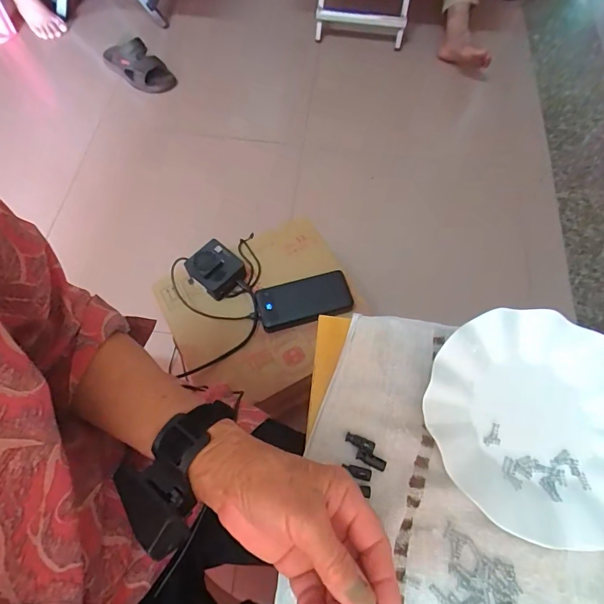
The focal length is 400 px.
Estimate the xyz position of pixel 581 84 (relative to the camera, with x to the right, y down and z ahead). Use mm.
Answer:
(900, -701, 1275)

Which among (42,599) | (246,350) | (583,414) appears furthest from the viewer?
(246,350)

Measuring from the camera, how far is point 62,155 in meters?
1.556

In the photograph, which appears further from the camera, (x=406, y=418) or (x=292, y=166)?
(x=292, y=166)

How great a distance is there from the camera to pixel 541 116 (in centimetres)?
120.2

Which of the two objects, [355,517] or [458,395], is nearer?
[355,517]

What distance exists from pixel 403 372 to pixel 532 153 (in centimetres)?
114.3

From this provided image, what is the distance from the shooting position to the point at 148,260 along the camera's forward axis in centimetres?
181.6

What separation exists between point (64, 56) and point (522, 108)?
153.2 centimetres

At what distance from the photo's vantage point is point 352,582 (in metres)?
0.239

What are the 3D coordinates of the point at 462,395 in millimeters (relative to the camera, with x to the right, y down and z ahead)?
(139, 80, 342)

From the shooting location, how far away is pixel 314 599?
9.89 inches

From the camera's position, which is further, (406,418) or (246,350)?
(246,350)

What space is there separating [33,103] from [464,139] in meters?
1.589

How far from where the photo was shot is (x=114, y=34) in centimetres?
133.9

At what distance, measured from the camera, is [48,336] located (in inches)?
12.19

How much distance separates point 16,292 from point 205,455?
165 mm

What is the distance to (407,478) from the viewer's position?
0.320 meters

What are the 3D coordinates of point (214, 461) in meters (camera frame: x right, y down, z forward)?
(-0.059, 0.108, 0.269)

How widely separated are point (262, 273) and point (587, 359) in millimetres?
487

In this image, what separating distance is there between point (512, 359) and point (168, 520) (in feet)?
1.008

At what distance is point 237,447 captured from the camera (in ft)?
0.885

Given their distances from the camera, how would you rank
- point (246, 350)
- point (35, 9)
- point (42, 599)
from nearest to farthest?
point (42, 599) → point (246, 350) → point (35, 9)
